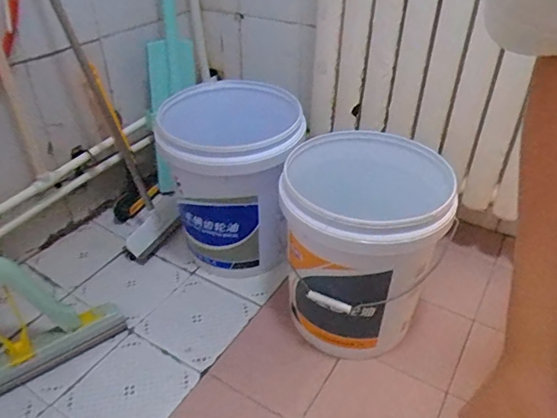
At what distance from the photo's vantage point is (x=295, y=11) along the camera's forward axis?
4.177 feet

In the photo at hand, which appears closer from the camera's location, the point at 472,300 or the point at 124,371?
the point at 124,371

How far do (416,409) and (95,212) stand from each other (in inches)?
37.26

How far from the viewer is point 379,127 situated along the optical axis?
45.10 inches

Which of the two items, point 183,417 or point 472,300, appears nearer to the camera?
point 183,417

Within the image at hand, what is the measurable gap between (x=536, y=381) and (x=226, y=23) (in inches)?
49.79

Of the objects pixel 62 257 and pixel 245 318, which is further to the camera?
pixel 62 257

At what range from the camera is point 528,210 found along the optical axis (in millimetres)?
362

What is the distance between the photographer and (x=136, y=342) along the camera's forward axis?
0.985 m

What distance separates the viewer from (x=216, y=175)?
92.8cm

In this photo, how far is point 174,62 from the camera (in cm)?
132.1

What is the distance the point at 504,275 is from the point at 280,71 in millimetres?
854

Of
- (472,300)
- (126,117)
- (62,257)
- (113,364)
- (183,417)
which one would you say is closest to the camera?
(183,417)

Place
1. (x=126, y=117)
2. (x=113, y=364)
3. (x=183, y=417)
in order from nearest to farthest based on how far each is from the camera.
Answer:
(x=183, y=417) → (x=113, y=364) → (x=126, y=117)

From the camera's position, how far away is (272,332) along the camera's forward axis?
1002 mm

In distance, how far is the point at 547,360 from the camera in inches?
13.95

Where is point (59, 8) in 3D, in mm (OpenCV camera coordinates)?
(-453, -415, 978)

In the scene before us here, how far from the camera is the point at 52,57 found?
3.582 feet

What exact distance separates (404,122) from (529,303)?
0.827m

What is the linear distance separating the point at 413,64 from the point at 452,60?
7.9 cm

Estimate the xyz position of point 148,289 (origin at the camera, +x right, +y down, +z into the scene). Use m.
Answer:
(-0.305, 0.188, 1.106)

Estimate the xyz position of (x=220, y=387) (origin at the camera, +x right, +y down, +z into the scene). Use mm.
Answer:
(-111, 342, 907)

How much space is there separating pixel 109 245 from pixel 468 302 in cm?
88.7
